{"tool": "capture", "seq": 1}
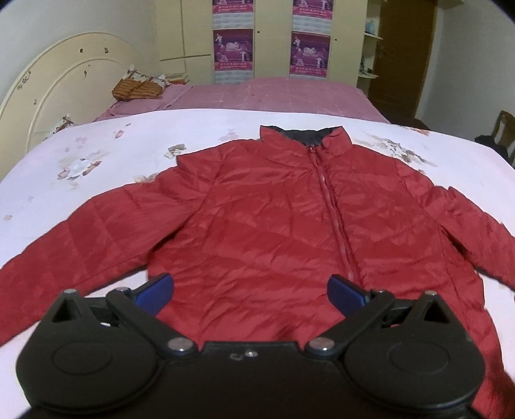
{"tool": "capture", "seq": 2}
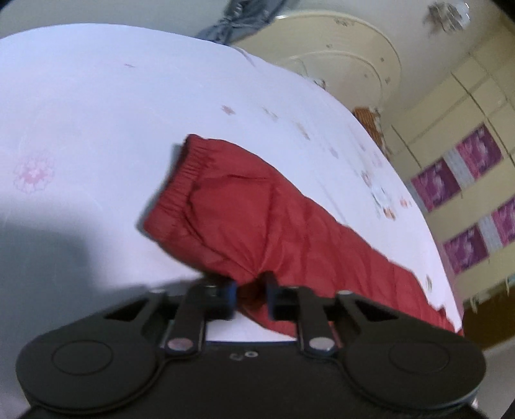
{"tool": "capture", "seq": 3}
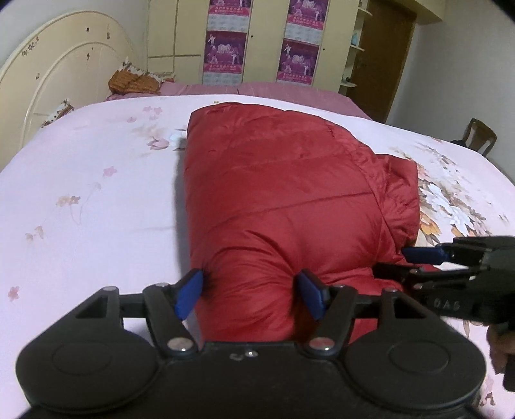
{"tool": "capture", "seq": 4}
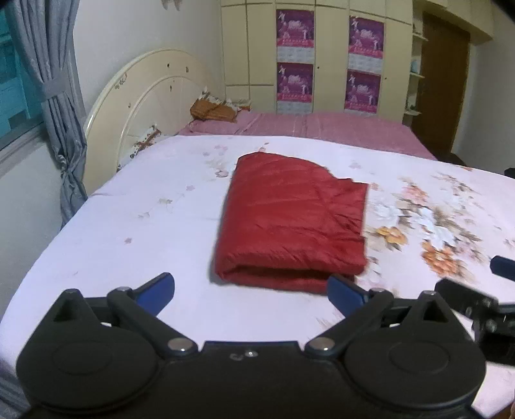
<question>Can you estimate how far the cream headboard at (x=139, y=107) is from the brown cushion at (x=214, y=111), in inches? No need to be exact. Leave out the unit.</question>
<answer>30</answer>
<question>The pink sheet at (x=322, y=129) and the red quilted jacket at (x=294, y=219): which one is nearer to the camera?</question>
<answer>red quilted jacket</answer>
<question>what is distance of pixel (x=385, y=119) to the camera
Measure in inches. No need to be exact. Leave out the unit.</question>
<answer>73</answer>
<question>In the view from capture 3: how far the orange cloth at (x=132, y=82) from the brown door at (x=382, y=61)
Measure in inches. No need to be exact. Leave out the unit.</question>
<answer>118</answer>
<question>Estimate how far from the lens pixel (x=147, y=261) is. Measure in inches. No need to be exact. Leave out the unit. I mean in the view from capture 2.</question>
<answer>5</answer>
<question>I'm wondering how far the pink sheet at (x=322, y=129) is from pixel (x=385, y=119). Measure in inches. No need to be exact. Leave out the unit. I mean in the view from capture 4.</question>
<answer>32</answer>
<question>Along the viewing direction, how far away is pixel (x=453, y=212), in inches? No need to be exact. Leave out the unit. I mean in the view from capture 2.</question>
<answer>68</answer>
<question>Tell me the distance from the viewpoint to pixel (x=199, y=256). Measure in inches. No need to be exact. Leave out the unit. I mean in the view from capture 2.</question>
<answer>5</answer>
